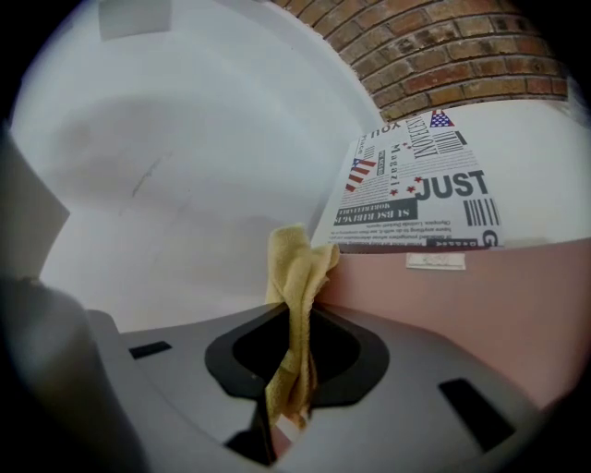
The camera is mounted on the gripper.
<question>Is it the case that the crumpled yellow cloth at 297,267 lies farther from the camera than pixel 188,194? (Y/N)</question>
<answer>N</answer>
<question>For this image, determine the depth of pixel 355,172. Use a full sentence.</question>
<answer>In this image, the depth of pixel 355,172 is roughly 8.0in.</answer>
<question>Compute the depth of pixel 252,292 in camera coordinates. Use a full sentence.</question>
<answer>The range from the camera to pixel 252,292 is 11.2in.</answer>
